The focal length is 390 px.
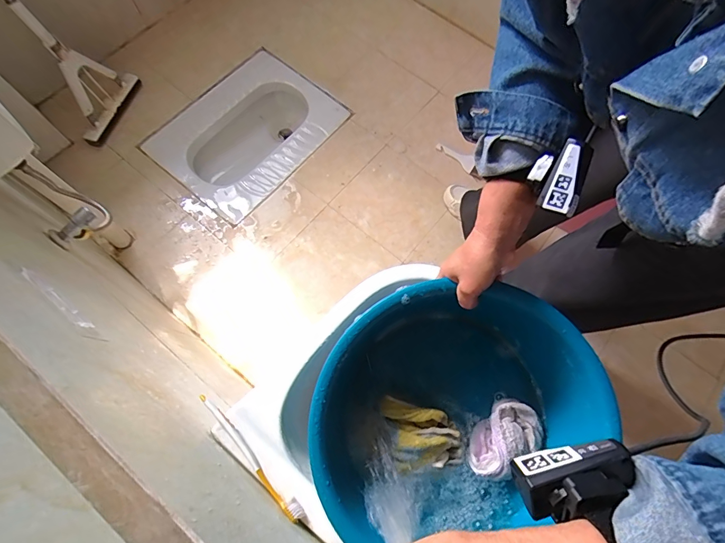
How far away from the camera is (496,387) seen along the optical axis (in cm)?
55.3

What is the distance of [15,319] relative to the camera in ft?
1.138

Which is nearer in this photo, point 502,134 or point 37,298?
point 502,134

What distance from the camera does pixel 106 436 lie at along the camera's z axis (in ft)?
0.971

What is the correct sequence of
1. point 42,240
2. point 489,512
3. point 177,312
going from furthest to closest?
point 177,312
point 42,240
point 489,512

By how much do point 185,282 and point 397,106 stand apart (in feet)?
3.052

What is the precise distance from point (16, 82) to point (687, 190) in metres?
1.617

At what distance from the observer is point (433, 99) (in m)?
1.431

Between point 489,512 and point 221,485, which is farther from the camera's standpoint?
point 489,512

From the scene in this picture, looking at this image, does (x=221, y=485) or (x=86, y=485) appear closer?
(x=86, y=485)

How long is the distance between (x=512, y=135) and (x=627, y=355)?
1.021 metres

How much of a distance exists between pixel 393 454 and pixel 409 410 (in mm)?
58

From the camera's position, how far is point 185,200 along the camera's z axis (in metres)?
1.240

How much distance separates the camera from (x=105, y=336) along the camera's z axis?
1.593 ft

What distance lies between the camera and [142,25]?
152.0cm

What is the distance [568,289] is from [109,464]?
0.651 meters

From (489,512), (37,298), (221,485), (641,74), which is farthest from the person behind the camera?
(489,512)

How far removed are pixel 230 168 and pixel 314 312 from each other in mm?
622

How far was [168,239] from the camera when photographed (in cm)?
119.9

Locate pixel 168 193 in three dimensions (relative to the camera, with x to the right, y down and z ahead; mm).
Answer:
(-619, -250, 1252)

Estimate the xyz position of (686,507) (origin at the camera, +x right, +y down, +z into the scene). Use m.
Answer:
(0.172, 0.125, 0.208)

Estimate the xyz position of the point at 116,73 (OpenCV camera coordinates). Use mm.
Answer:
(-784, -633, 1250)

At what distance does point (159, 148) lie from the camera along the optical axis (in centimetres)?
128.8
